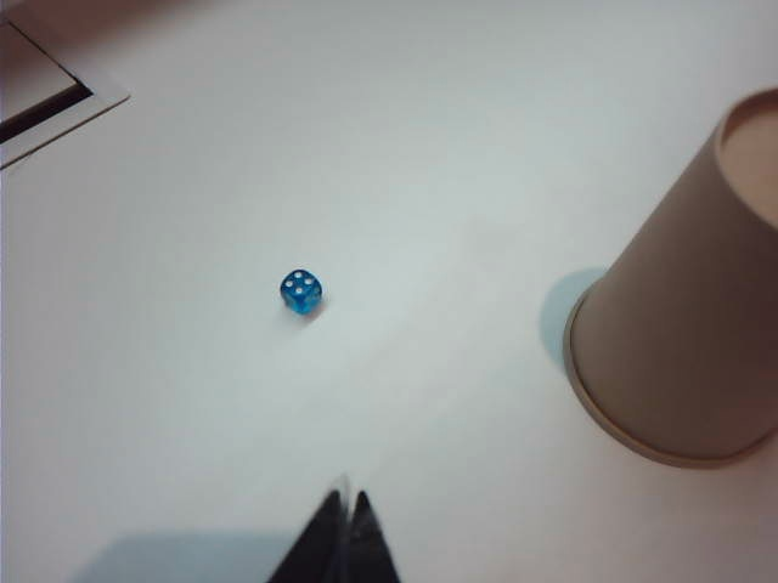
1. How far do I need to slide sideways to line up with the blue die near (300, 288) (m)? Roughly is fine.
Left 0.03 meters.
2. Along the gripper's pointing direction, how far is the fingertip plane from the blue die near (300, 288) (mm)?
111 millimeters.
